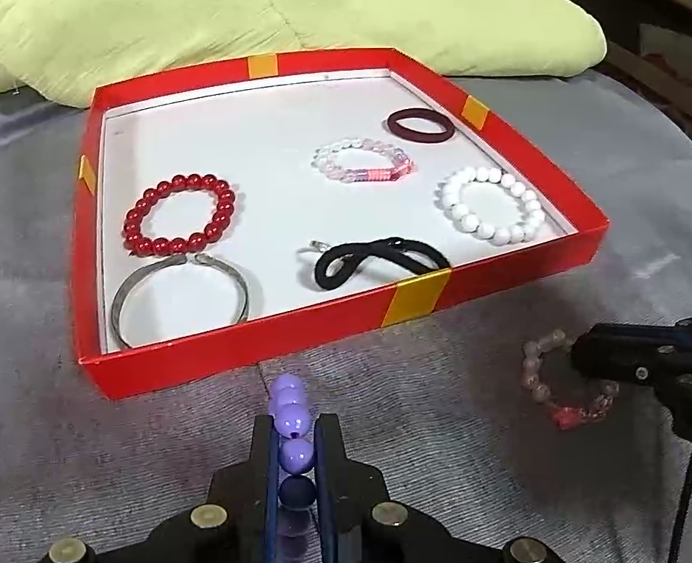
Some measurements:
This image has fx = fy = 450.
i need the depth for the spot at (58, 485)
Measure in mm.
Estimated at 128 mm.

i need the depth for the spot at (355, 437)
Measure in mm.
Estimated at 160 mm.

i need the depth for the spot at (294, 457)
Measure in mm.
Estimated at 103 mm.

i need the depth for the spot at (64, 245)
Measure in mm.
Estimated at 218 mm.

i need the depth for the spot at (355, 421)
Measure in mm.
Estimated at 164 mm.

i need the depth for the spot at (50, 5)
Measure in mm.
Estimated at 259 mm.

